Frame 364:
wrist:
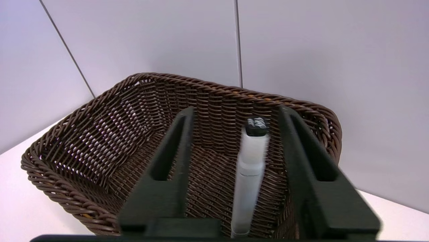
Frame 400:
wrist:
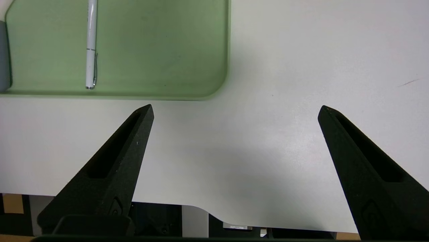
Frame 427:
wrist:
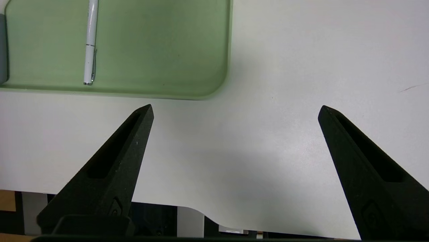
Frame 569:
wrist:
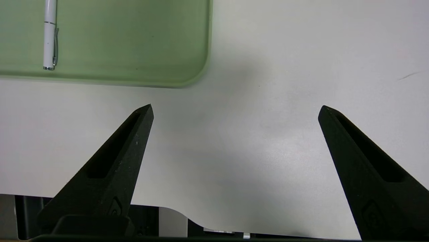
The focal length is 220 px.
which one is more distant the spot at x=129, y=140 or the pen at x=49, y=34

pen at x=49, y=34

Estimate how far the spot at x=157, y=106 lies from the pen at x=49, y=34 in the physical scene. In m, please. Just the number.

0.133

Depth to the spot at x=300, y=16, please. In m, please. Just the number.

0.222

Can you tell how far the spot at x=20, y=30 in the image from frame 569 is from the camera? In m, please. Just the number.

0.233

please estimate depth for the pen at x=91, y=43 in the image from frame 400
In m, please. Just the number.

0.264

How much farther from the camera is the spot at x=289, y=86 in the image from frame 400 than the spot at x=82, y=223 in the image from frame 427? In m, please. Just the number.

0.198

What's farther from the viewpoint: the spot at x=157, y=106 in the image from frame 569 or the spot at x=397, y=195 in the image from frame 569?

spot at x=157, y=106 in the image from frame 569

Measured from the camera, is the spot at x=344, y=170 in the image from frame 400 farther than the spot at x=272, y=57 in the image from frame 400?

no

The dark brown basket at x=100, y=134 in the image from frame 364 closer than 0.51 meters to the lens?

yes

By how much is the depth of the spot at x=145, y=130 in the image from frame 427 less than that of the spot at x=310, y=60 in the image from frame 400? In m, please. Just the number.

0.137

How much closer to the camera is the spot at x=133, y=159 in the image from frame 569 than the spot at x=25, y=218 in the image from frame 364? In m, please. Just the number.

0.196

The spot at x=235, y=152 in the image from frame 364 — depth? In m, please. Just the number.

0.318

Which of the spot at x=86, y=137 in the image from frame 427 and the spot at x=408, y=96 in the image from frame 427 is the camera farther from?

spot at x=86, y=137 in the image from frame 427

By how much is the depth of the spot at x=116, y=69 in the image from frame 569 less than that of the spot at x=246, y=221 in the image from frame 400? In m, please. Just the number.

0.056

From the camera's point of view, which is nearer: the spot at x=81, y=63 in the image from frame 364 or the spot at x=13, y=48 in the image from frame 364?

spot at x=13, y=48 in the image from frame 364

